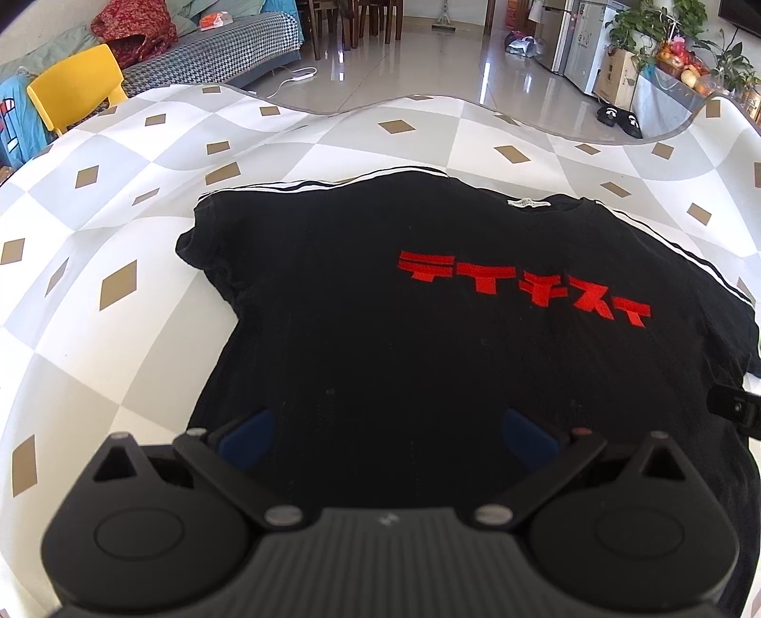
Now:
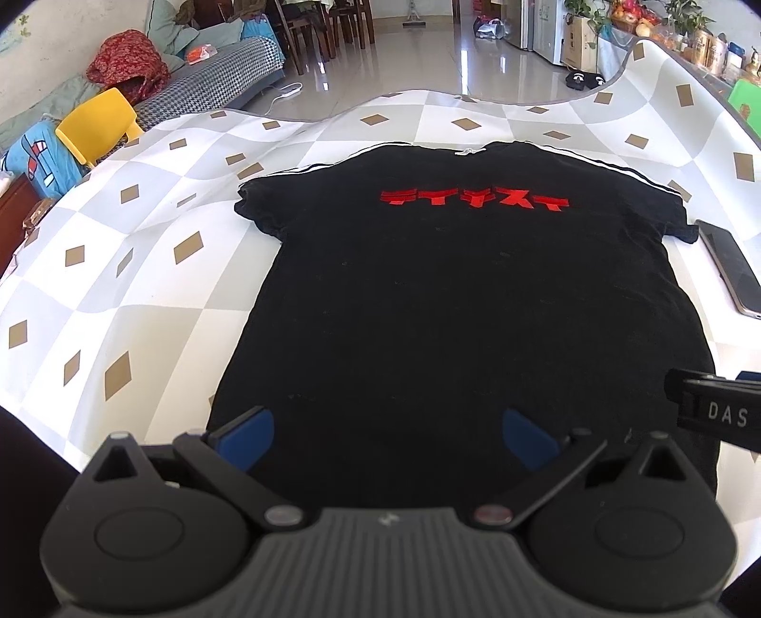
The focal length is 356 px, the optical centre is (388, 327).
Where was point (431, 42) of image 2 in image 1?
[458, 48]
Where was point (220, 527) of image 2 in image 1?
on the gripper
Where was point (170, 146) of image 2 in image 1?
[146, 121]
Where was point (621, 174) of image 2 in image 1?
[701, 270]
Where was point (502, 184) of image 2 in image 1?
[574, 271]
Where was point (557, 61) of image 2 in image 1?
[588, 90]
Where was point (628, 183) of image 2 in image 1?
[708, 285]
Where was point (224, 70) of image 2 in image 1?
[235, 41]
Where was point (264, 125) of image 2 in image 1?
[261, 109]
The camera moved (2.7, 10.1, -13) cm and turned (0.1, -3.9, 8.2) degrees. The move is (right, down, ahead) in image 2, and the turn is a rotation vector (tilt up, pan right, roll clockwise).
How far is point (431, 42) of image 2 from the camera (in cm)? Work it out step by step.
Match in image 1: (458, 48)
Lens distortion: too large to triangulate
Depth: about 240.5 cm
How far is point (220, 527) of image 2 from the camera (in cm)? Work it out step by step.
Match in image 1: it moves with the camera, so can't triangulate
Depth: about 5.3 cm
